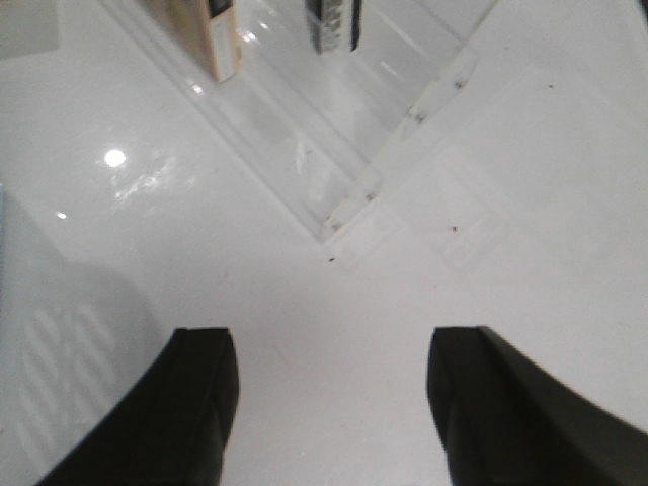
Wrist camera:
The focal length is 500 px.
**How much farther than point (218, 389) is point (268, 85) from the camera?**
11.1 in

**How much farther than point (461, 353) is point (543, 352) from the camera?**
8.8 in

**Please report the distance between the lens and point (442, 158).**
14.5 in

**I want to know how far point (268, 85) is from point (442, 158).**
5.6 in

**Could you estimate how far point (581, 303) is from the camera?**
13.3 in

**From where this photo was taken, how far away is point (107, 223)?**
13.3 in

